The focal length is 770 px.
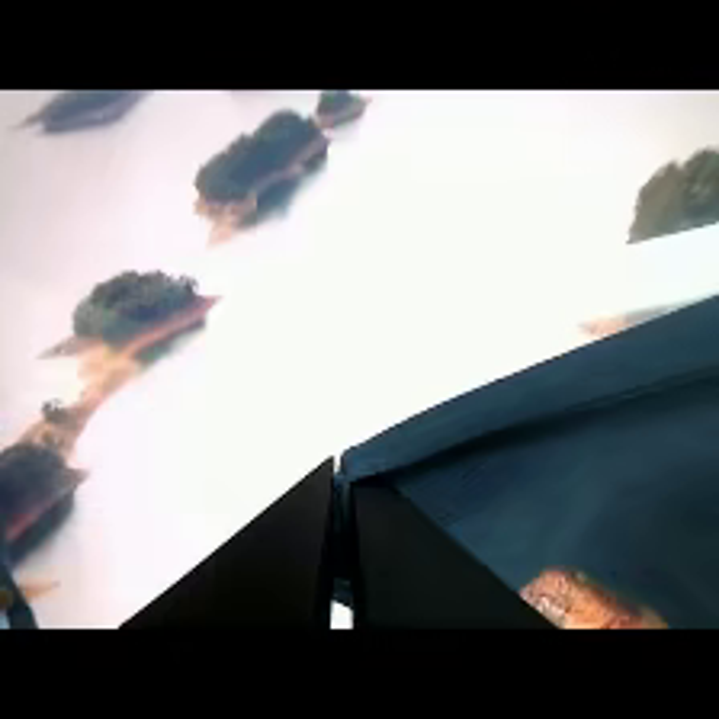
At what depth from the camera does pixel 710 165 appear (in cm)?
45.2
